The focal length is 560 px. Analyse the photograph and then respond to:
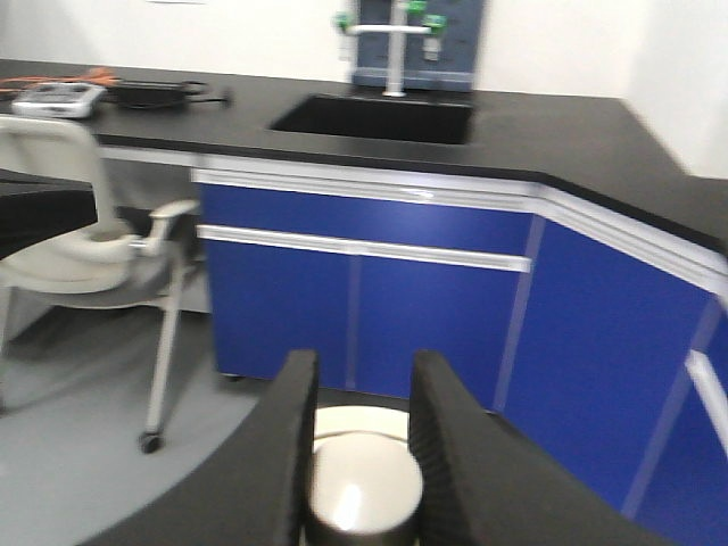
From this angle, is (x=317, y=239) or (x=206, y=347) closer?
(x=317, y=239)

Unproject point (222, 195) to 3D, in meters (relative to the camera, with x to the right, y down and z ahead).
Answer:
(-0.330, -0.133, 1.320)

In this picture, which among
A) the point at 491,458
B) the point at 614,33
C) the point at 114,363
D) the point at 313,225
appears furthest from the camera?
the point at 114,363

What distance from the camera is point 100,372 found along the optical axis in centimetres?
170.3

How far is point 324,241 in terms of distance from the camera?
1320 millimetres

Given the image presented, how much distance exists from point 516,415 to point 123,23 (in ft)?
5.682

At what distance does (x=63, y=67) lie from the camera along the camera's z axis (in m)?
1.922

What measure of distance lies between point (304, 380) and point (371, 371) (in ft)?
4.576

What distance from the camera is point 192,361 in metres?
1.751

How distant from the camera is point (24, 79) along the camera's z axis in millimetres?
1718

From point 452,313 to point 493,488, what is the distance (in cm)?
128.6

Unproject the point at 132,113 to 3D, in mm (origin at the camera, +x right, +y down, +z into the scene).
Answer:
(-585, -352, 1437)

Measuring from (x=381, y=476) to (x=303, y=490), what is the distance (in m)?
0.013

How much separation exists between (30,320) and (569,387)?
163.7 centimetres

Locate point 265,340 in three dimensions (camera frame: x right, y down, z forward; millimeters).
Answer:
(-261, 238, 1500)

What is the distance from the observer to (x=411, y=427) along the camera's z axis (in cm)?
11.2

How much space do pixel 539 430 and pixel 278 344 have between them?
0.685m

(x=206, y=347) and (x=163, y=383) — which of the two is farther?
(x=206, y=347)

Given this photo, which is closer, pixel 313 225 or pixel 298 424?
pixel 298 424

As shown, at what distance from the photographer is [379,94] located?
64.77 inches

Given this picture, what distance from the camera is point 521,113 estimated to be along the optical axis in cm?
149.6

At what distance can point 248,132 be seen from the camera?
1.316 meters

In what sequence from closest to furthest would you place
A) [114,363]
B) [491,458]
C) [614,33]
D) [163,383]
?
[491,458] → [163,383] → [614,33] → [114,363]
